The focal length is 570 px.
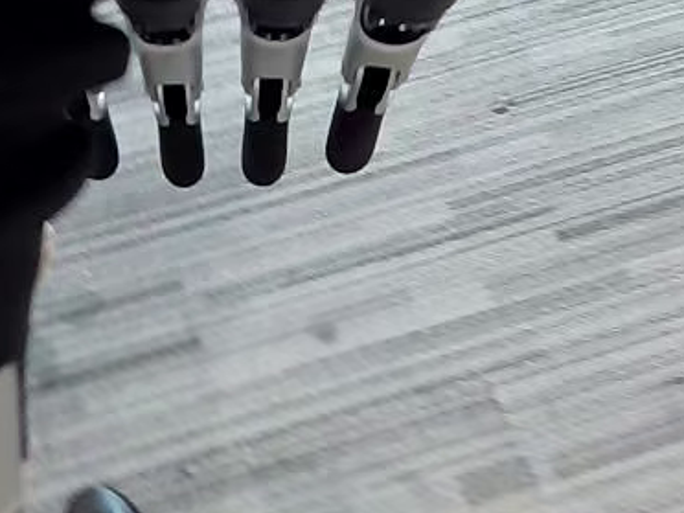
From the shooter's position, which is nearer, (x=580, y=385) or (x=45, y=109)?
(x=45, y=109)

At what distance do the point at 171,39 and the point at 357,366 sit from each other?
0.493 metres

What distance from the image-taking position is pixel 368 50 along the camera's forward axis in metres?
0.134

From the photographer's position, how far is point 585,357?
0.661m

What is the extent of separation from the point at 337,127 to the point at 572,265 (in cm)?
60.0

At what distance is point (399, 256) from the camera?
0.682 meters

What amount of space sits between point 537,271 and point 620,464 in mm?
217

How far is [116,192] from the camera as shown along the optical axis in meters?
0.667

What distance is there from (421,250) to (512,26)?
1.234ft

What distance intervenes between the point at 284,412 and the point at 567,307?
33.7 cm

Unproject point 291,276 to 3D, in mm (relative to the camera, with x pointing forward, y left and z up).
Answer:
(652, 58, -23)

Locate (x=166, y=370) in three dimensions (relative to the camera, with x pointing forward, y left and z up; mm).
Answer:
(586, 186, -121)

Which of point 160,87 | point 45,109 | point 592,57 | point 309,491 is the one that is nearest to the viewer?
point 45,109

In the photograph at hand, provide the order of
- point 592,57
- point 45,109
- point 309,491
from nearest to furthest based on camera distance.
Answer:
point 45,109 < point 309,491 < point 592,57

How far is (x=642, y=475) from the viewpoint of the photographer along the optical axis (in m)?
0.615

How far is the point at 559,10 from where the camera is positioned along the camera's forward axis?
0.883 meters

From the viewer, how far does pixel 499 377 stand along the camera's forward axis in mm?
637

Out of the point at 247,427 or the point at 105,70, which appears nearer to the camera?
the point at 105,70

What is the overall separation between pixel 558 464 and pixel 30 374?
552 mm

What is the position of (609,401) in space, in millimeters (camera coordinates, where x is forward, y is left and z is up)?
(643, -275, -154)

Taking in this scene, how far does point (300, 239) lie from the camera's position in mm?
673

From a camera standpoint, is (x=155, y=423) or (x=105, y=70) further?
(x=155, y=423)

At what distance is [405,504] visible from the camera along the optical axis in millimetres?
568
